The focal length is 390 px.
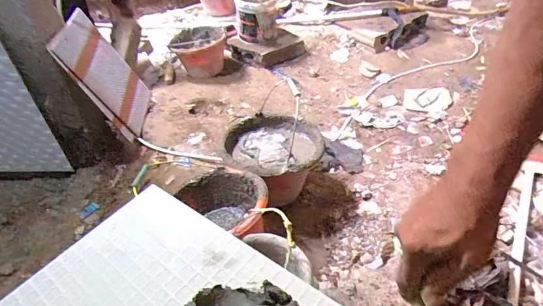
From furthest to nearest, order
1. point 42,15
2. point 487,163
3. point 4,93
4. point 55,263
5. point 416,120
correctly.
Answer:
point 416,120
point 4,93
point 42,15
point 55,263
point 487,163

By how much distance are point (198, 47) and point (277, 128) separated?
64.9cm

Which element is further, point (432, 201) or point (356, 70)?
point (356, 70)

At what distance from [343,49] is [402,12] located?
1.496 ft

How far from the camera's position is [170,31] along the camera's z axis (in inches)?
81.62

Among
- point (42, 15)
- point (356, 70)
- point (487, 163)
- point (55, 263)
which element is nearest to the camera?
point (487, 163)

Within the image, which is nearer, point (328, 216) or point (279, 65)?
point (328, 216)

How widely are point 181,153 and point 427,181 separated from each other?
81.5 cm

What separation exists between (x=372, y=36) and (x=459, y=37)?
1.709 ft

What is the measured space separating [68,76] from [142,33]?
0.799 metres

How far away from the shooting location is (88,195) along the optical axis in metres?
1.384

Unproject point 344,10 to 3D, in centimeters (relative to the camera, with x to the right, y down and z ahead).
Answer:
(41.6, -80.4, 218.5)

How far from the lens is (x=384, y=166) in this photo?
4.371 feet

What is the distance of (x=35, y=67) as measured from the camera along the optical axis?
3.879 feet

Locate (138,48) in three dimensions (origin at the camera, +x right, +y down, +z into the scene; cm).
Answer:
(-64.4, -50.5, 187.2)

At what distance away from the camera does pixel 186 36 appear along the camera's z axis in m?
1.667

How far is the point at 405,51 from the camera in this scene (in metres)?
1.871

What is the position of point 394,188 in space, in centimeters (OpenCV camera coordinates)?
(39.4, 11.4, 123.8)

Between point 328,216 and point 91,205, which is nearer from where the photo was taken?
point 328,216

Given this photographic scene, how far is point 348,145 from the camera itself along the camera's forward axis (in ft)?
4.614

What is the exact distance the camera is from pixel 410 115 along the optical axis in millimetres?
1534

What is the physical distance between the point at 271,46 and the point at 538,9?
5.068 ft

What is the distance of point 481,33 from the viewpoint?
83.67 inches
